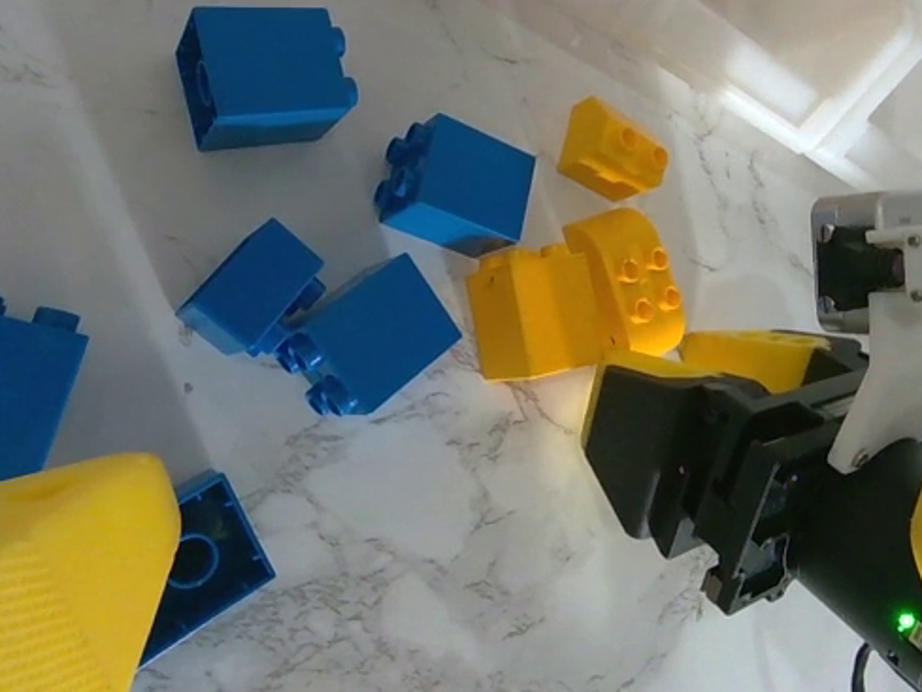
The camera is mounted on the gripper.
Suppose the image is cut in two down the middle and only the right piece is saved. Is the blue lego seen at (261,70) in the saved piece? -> No.
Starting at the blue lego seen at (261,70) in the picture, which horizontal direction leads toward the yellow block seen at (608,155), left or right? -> Right.
